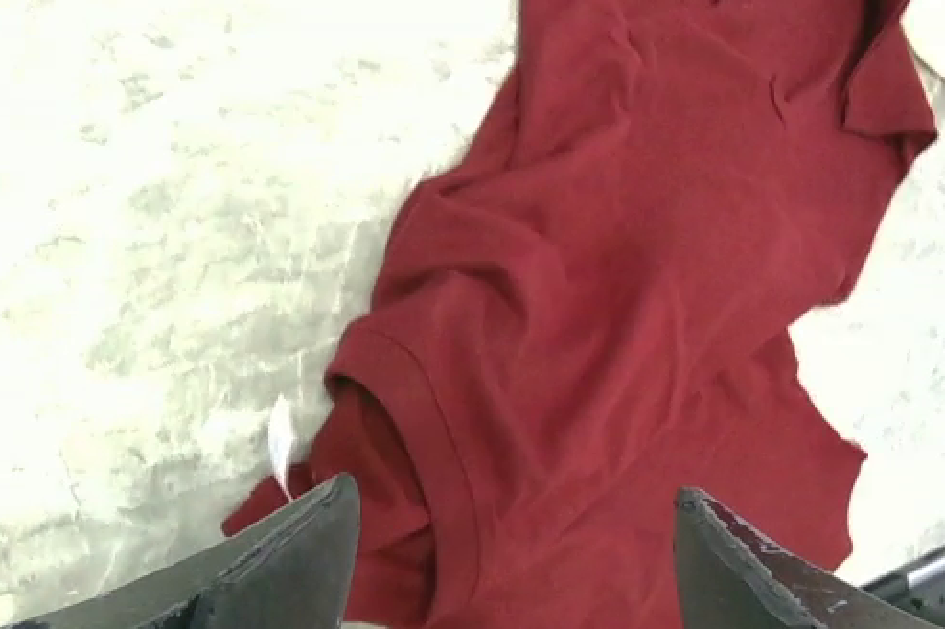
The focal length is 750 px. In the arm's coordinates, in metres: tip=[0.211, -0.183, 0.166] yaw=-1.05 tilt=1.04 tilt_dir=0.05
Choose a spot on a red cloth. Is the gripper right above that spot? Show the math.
Red cloth: at (706, 127)
Where the gripper would land: (265, 457)
Offset right in the image ≈ 0.216 m
Offset up in the image ≈ 0.166 m
Image right, in the arm's axes = (cos(yaw), sin(yaw)) = (cos(-1.05), sin(-1.05)) = (0.498, -0.867)
Image up, in the arm's axes = (-sin(yaw), cos(yaw)) = (0.867, 0.498)
Move = offset right × image right + offset up × image up = 0.216 × (0.498, -0.867) + 0.166 × (0.867, 0.498) = (0.251, -0.105) m
Goal = tip + move = (0.211, -0.183) + (0.251, -0.105) = (0.462, -0.288) m
Distance to move = √(0.251² + (-0.105)²) = 0.272 m
Lined up (within 0.02 m)? 0.272 ≥ 0.02, so no
